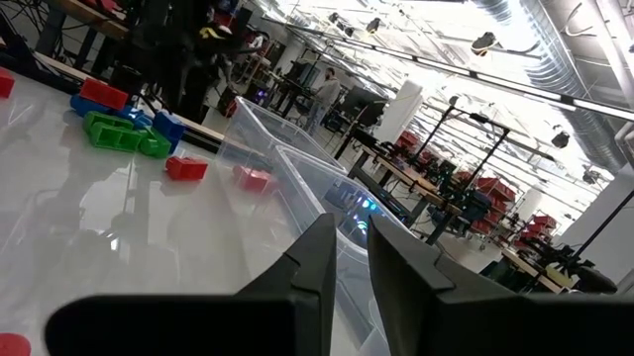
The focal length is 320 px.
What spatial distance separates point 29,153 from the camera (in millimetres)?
394

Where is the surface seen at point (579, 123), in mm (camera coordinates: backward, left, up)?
(-4539, -3751, 785)

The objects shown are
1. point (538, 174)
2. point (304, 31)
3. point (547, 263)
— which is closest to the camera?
point (547, 263)

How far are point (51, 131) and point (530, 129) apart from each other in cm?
605.7

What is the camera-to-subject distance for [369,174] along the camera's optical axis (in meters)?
4.07

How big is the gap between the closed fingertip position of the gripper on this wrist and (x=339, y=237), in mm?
182

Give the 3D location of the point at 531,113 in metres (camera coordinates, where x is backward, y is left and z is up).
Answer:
(-5.022, -3.396, 1.023)

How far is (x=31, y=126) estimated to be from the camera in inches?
17.55

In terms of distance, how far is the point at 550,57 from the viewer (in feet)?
12.18

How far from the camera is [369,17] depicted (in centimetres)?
567.8

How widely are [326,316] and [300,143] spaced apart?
654mm

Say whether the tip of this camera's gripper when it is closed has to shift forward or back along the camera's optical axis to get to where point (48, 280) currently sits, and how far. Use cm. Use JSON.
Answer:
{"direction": "forward", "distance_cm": 15.8}

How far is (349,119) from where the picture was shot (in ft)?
12.50

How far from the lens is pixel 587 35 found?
11.119 feet

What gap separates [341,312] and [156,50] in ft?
1.45

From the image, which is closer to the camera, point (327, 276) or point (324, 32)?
point (327, 276)

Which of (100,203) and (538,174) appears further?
(538,174)

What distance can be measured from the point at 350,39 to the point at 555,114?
11.437ft

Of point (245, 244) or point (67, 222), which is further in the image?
point (245, 244)

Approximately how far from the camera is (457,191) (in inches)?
138.69

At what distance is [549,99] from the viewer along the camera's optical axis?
4201mm

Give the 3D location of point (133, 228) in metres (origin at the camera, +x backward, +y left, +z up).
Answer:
(-0.380, 0.216, -0.060)

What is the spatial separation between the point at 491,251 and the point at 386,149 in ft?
6.73

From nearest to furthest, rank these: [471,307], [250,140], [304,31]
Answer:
[471,307] → [250,140] → [304,31]

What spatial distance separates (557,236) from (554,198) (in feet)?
1.90

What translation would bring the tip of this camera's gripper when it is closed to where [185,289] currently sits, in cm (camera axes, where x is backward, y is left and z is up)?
(-23.5, 15.0, -10.1)

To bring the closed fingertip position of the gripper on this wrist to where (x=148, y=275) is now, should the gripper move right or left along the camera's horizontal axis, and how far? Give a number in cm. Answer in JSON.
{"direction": "left", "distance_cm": 18.4}
